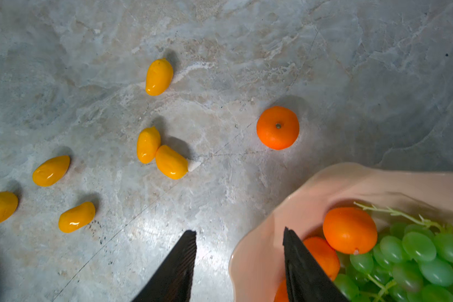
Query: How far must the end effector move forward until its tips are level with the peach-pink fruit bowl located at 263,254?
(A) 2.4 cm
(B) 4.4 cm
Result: (B)
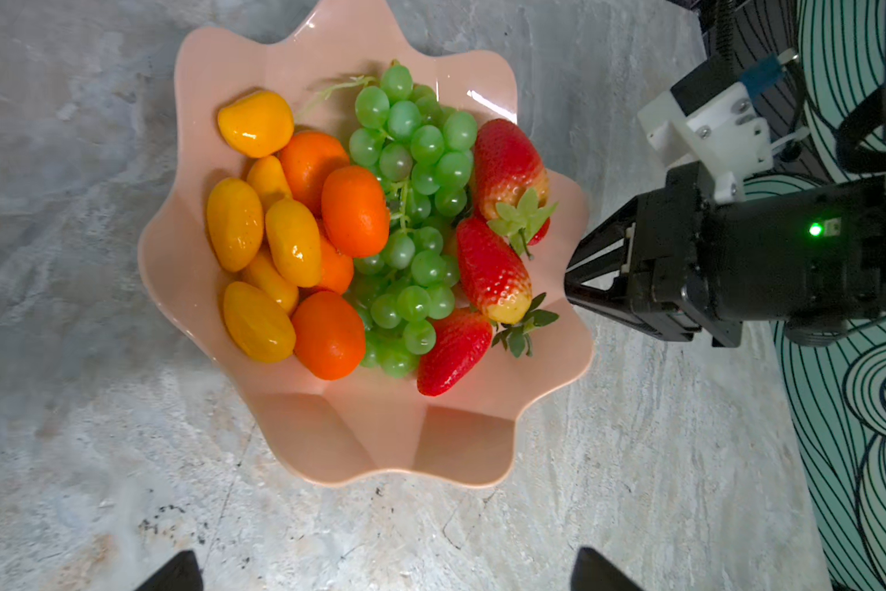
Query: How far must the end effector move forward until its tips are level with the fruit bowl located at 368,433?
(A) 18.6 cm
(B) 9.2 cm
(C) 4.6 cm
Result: (B)
